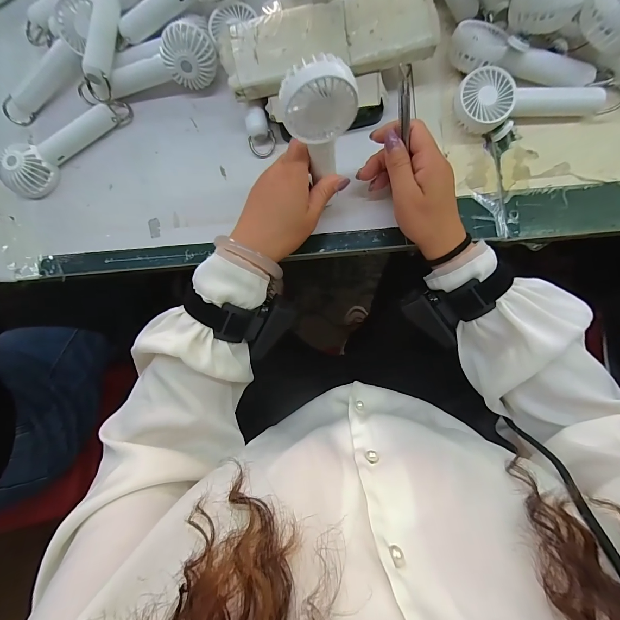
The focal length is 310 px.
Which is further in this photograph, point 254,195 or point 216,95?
point 216,95

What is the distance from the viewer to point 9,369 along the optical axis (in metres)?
0.51

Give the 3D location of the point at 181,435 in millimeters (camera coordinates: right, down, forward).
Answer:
(-110, 108, 270)

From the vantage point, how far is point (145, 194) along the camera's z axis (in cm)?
37.4

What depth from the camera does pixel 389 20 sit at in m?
0.31

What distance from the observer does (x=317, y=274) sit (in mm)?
1045

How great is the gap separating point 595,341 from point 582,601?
564mm

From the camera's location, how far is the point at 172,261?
366 mm

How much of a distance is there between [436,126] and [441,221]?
0.14 m

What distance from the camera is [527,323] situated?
27.2 cm

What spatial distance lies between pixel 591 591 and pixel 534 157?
369 mm

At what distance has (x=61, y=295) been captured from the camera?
0.56m

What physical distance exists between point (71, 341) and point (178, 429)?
0.43m

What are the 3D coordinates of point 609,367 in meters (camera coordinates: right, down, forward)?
(0.510, 0.098, 0.537)

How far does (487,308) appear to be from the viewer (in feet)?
0.96

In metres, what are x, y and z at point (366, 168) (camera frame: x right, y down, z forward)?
(0.058, -0.144, 0.320)

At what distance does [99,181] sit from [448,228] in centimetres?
39.9

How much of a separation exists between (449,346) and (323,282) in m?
0.73

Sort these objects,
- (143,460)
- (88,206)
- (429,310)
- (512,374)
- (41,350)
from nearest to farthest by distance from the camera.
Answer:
(143,460) < (512,374) < (429,310) < (88,206) < (41,350)

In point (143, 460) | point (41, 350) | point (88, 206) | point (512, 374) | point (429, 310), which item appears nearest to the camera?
point (143, 460)

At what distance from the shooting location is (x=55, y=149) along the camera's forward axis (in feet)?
1.20

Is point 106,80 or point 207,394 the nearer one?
point 207,394
